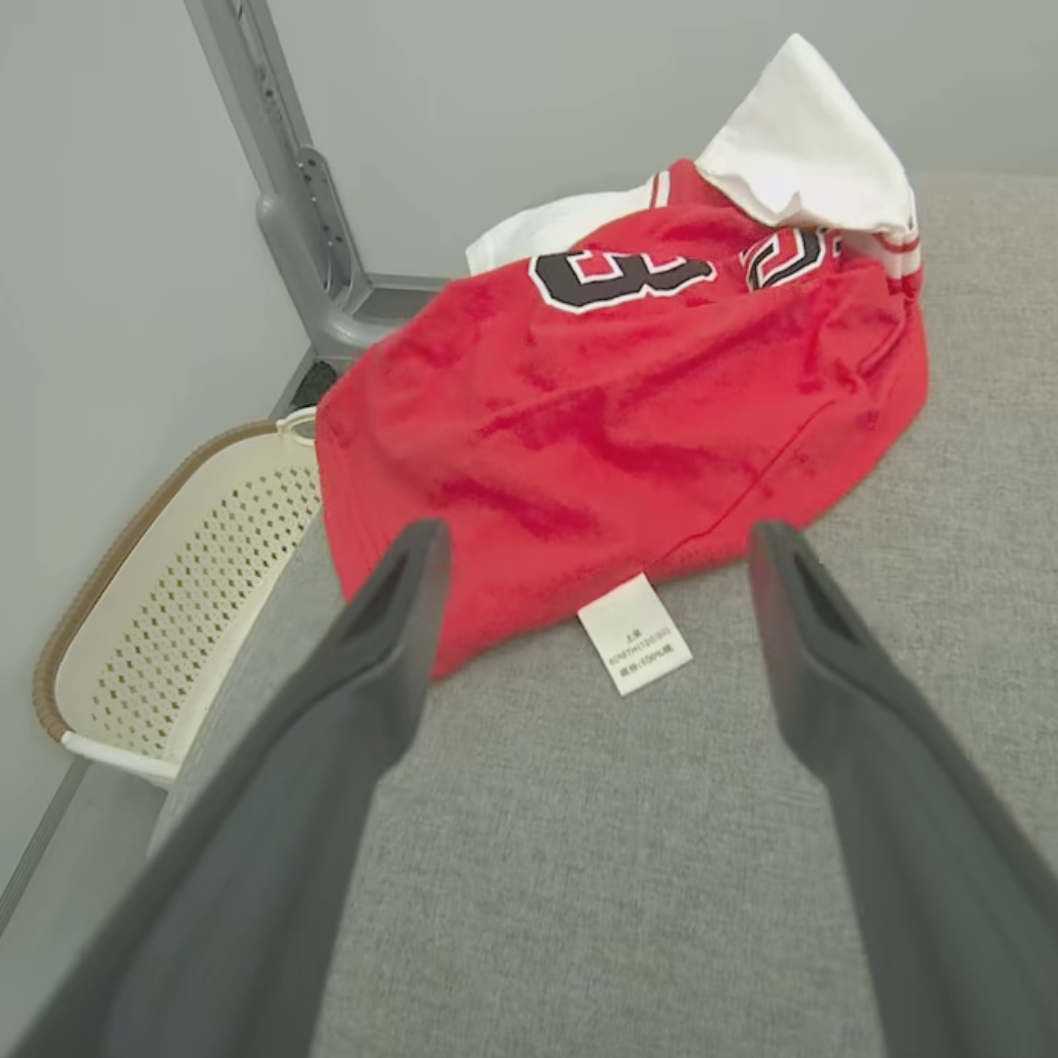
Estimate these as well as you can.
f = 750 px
(1) The label less wide than 0.43 inches? Reply YES or NO.
Solution: NO.
(2) Please estimate how far the label lies from the garment. [inches] Roughly is fine.
Solution: 3 inches.
